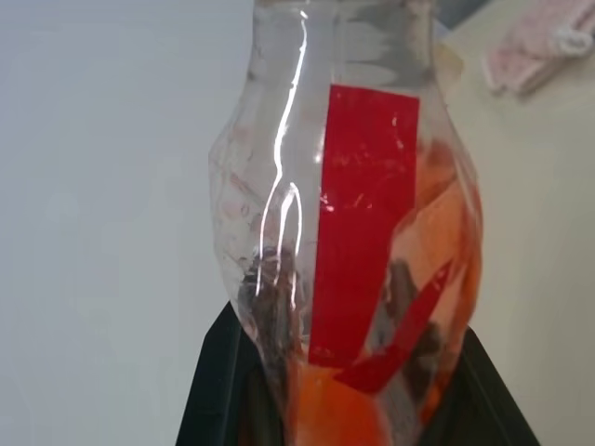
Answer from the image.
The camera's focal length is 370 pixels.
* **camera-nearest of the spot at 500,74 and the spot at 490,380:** The spot at 490,380.
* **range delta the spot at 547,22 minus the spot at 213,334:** 14.8 in.
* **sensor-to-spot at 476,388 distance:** 2.5 in.
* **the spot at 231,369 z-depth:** 2.5 in.
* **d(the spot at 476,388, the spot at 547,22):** 21.5 in.
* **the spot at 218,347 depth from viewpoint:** 2.6 in.
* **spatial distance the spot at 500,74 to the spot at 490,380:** 21.0 in.
